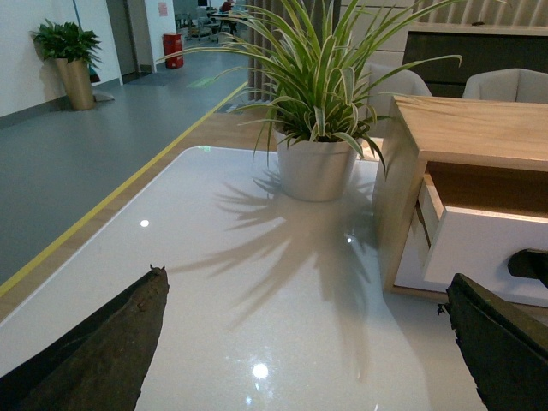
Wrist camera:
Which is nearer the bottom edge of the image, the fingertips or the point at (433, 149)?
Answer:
the fingertips
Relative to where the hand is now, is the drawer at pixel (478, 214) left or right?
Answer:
right
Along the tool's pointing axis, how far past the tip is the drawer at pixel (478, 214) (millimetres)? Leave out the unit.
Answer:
160
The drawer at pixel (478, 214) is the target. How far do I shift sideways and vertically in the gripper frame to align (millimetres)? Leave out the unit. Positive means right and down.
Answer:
[158, 72]
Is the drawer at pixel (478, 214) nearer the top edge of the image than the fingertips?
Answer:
yes
